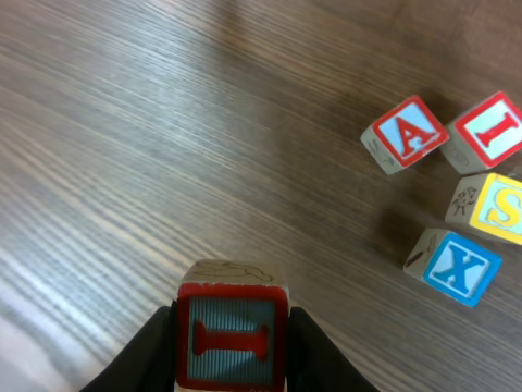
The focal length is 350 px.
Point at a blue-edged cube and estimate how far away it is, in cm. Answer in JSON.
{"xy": [449, 261], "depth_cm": 18.0}
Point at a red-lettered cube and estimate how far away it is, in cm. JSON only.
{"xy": [232, 292], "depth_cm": 8.6}
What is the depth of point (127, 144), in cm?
24.3
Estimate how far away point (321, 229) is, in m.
0.220
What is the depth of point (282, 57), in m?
0.228
